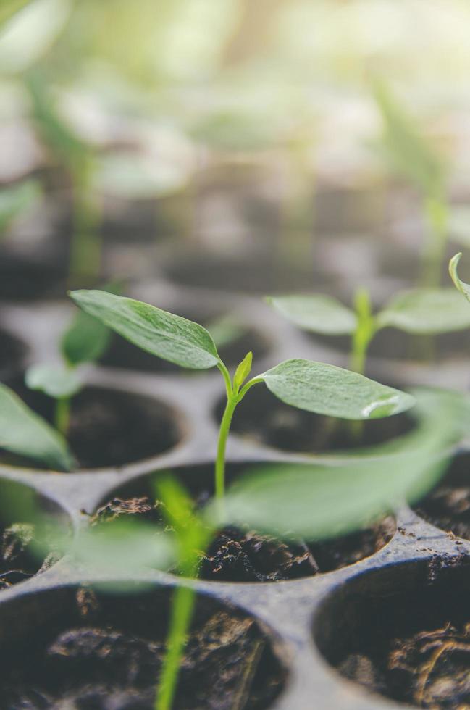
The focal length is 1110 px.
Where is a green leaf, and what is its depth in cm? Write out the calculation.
Position in the image: (351, 479)
Edges: (225, 522), (466, 429)
Span in the image = √((466 − 225)² + (522 − 429)²) = 258 px
Actual span ≈ 3.4 cm
Distance from the camera = focal length × actual span ÷ span in the image = 1110 × 3.4 ÷ 258 = 14.6 cm
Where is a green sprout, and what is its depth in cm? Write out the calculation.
Position in the image: (278, 379)
Edges: (72, 298), (400, 411)
Span in the image = √((400 − 72)² + (411 − 298)²) = 347 px
Actual span ≈ 4.6 cm
Distance from the camera = focal length × actual span ÷ span in the image = 1110 × 4.6 ÷ 347 = 14.7 cm
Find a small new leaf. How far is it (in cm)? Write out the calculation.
Position in the image: (333, 391)
Edges: (259, 375), (411, 406)
Span in the image = √((411 − 259)² + (406 − 375)²) = 155 px
Actual span ≈ 2.1 cm
Distance from the camera = focal length × actual span ÷ span in the image = 1110 × 2.1 ÷ 155 = 15.0 cm
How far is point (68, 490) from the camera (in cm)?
19.1
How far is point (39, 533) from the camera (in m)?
0.184
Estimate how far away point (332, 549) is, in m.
0.182
